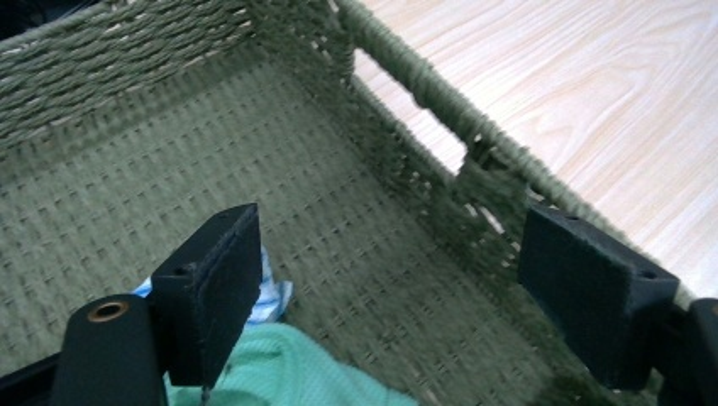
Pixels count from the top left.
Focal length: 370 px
From the mint cloth near (288, 362) to the basket floor near (109, 210) it is 0.163 m.
Relative to the camera, point (678, 119) sits at a depth of 0.274 m.
The distance separating point (386, 78) and point (419, 274) is roughly 0.163 m.
In this image, the depth of the basket floor near (109, 210) is roughly 0.243 m.
